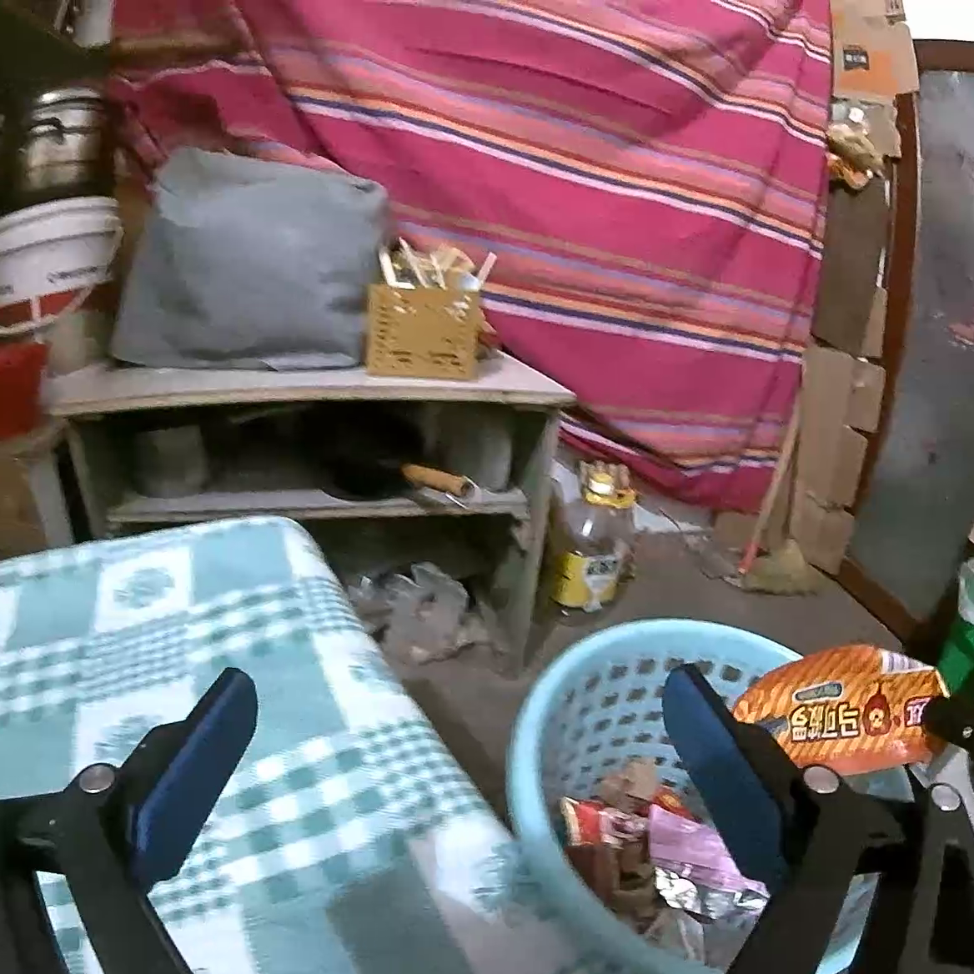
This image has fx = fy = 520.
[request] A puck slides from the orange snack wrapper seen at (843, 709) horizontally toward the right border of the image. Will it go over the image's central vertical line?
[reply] no
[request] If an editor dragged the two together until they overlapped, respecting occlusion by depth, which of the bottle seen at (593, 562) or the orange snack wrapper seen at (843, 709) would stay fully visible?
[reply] the orange snack wrapper
